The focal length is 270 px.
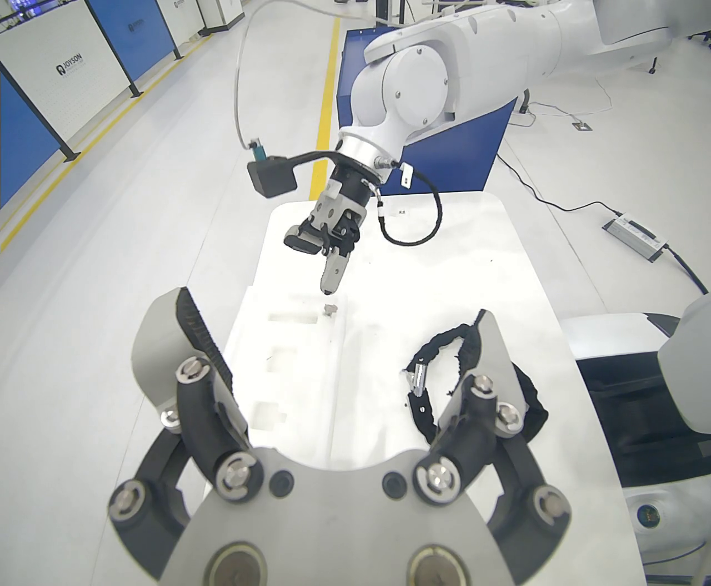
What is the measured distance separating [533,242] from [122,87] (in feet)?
15.843

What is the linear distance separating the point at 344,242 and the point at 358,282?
245mm

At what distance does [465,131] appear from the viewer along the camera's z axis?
635 mm

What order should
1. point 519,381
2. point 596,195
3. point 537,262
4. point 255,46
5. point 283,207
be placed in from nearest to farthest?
point 519,381
point 283,207
point 537,262
point 596,195
point 255,46

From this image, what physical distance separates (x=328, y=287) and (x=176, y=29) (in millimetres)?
6088

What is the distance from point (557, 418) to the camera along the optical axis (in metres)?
0.386

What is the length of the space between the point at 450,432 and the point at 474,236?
62.6 centimetres

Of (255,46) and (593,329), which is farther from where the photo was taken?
(255,46)

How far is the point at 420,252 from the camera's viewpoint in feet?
1.956

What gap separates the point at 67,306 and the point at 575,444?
2.213 m

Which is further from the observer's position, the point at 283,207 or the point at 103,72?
the point at 103,72

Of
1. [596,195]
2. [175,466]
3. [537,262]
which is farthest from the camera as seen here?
[596,195]

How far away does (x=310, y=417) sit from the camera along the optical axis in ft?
1.315

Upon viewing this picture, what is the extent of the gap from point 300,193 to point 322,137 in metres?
0.704

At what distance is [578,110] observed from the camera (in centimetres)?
201.5

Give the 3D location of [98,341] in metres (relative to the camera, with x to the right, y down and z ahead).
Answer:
(-1.237, 0.220, 1.295)

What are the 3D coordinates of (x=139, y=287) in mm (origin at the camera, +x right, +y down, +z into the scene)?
(-1123, -60, 1444)

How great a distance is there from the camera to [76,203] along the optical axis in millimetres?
2020

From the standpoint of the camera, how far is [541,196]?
153.4 centimetres

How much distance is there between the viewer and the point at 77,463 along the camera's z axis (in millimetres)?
995

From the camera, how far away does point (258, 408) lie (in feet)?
1.320

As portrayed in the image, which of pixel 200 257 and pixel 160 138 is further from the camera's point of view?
pixel 160 138

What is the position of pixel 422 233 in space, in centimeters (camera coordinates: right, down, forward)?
(19.5, -15.4, 62.6)
